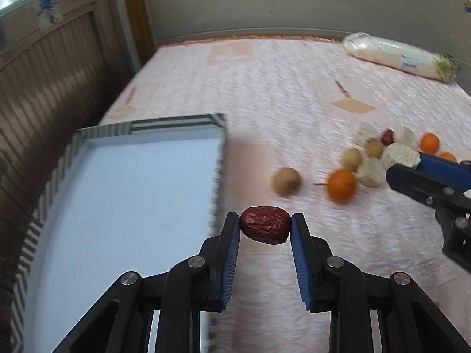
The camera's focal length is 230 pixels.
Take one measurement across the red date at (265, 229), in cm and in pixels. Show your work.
Real size: about 2.1 cm
Opposite edges: (265, 206), (265, 243)
Size in pixels = 243 - 206 = 37 px
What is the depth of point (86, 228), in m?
0.183
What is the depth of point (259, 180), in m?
0.230
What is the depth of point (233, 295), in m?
0.155
